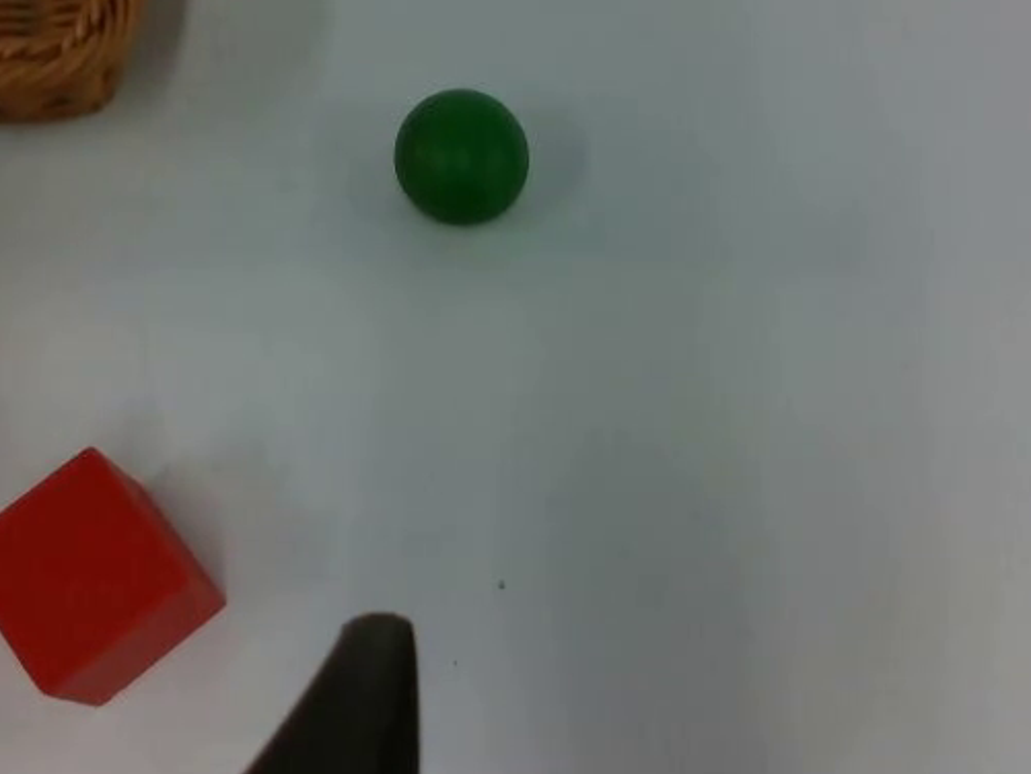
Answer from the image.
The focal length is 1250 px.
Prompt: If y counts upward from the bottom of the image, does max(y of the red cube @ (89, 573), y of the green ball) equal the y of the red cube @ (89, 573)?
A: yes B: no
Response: B: no

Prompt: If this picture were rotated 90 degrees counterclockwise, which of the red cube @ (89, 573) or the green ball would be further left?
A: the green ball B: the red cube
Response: A: the green ball

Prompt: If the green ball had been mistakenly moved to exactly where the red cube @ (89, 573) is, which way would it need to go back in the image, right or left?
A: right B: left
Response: A: right

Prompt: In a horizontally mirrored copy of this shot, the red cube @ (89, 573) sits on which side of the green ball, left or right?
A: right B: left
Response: A: right

